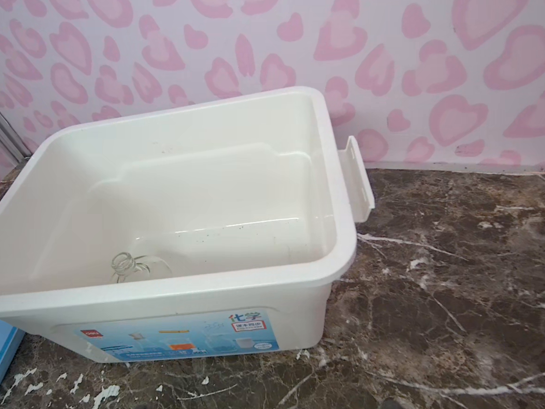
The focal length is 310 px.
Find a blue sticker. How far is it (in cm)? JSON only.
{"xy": [236, 332], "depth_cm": 29.6}
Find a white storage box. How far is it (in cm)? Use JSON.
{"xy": [224, 186], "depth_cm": 42.3}
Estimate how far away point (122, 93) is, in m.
0.569
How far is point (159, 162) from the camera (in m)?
0.401
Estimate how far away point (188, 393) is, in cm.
33.9
